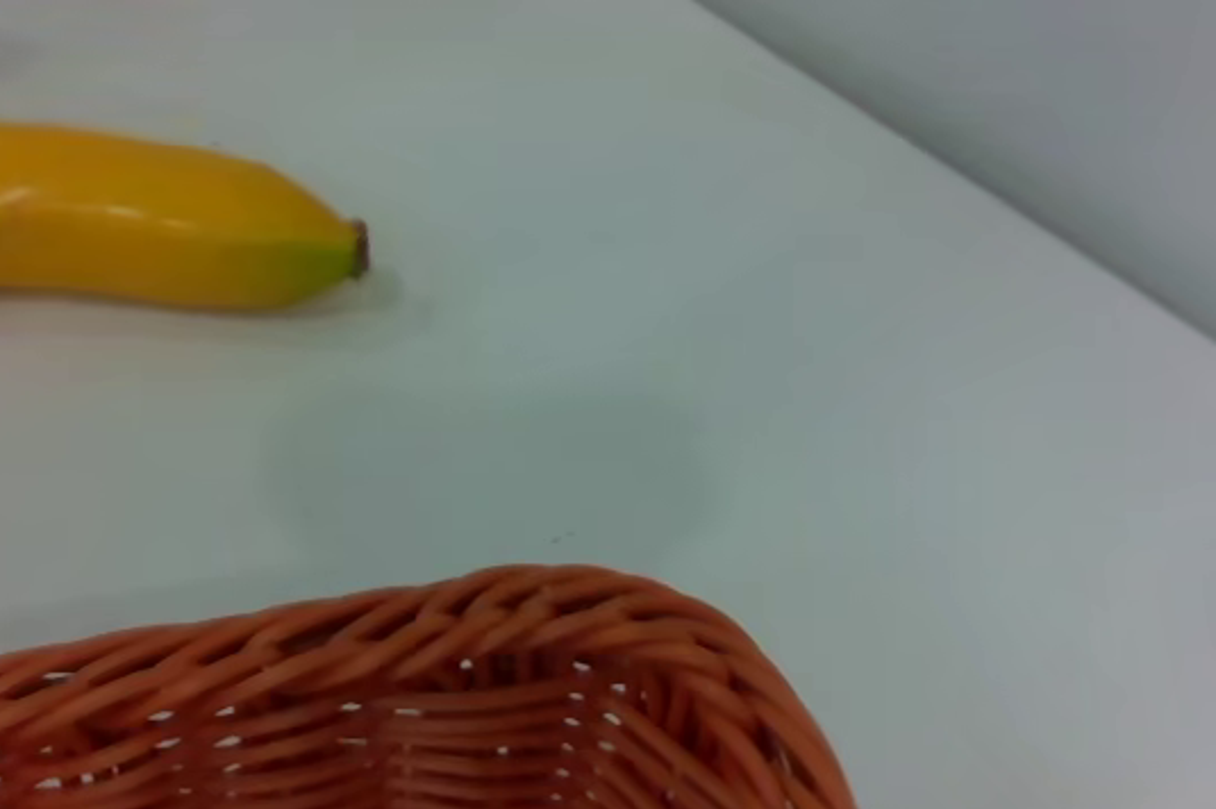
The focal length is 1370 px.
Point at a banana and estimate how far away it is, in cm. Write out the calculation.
Position in the image: (14, 217)
Opposite edges: (55, 127), (64, 290)
Apparent span = sqrt((64 - 55)^2 + (290 - 127)^2) = 163 px
Actual span ≈ 3.3 cm
Depth = focal length * actual span / apparent span = 1370 * 3.3 / 163 = 27.7 cm
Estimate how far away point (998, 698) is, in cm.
27.0
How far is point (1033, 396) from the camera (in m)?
0.311
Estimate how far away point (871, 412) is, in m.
0.308
